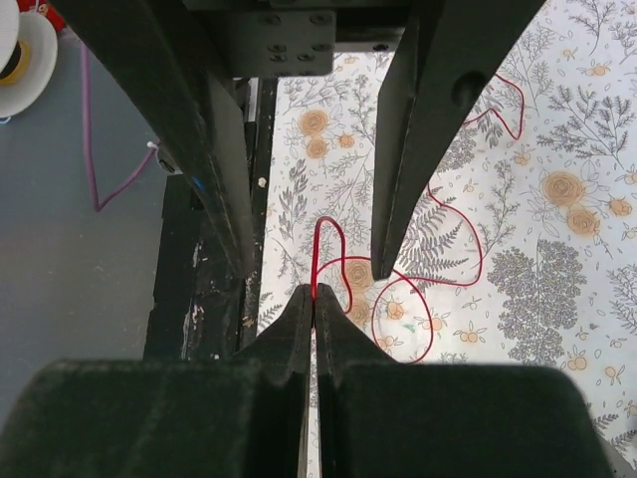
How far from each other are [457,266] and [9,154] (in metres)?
0.723

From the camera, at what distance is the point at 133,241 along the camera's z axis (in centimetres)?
52.6

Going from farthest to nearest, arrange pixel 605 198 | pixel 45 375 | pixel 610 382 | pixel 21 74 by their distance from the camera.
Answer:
pixel 21 74, pixel 605 198, pixel 610 382, pixel 45 375

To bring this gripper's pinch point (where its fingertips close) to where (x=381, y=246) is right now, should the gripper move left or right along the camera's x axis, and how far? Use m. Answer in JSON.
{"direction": "right", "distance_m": 0.024}

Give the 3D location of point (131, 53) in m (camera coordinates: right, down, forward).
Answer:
(-0.042, -0.043, 0.087)

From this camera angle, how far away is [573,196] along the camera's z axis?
1.342 ft

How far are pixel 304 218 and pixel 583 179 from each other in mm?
309

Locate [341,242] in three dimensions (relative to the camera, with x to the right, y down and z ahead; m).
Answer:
(0.026, -0.001, 0.451)

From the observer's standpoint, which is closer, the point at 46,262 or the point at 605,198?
the point at 605,198

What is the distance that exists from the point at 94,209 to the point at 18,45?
345 mm

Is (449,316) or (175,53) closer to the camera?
(175,53)

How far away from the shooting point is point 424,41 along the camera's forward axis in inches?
3.49

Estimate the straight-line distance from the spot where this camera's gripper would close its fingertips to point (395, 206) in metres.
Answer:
0.047

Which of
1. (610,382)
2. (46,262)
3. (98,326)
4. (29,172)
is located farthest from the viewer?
(29,172)

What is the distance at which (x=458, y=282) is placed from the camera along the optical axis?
1.343ft

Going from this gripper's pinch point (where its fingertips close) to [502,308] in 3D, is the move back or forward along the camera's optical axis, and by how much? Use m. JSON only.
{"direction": "forward", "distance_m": 0.242}

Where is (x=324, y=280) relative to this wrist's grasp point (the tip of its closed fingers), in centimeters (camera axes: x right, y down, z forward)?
(0.8, 2.3, 29.5)

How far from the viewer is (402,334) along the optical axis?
40.6 cm

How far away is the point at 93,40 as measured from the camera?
0.275ft

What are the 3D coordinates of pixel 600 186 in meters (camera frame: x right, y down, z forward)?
(0.296, -0.059, 0.406)

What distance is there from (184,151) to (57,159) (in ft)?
2.088

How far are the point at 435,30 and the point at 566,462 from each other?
0.271ft

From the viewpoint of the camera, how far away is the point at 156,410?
3.1 centimetres

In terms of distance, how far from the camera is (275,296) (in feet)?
1.484

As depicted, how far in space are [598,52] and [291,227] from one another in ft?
1.368

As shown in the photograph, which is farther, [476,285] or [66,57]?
[66,57]

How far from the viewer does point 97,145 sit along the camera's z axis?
601 mm
